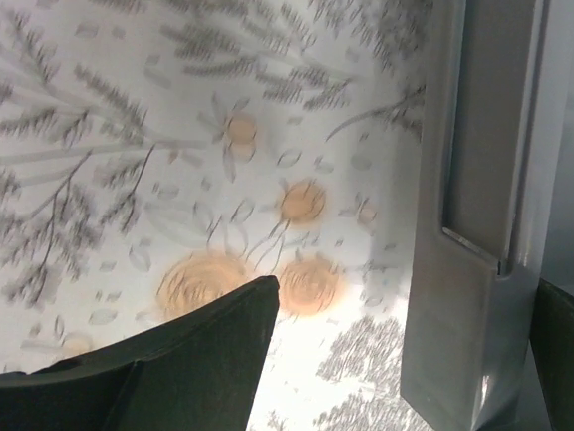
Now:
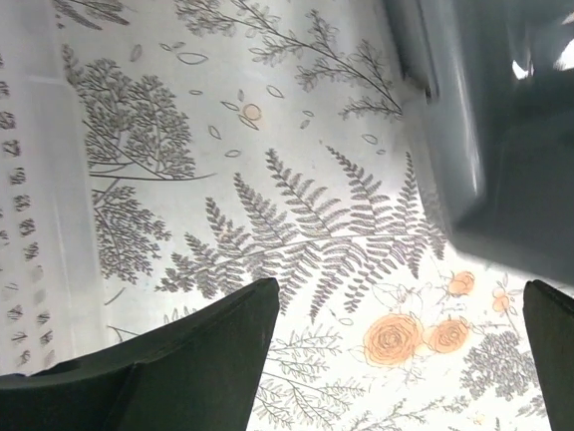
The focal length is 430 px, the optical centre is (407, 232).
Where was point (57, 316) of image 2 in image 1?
out of view
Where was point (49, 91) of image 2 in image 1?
out of view
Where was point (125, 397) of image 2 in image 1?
on the gripper
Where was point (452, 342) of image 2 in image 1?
out of view
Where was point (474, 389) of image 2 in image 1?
out of view
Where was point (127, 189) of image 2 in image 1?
out of view
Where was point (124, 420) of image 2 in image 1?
on the gripper
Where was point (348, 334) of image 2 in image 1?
out of view
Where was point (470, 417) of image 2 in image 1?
out of view
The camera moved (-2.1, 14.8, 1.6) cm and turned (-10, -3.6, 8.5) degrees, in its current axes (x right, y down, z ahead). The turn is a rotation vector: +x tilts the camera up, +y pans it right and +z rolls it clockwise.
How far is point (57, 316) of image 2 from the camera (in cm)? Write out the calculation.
In image 1: out of view, so can't triangulate
Depth by eye: about 19.0 cm
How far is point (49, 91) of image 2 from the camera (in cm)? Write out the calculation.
In image 1: out of view, so can't triangulate
Depth by eye: about 16.6 cm
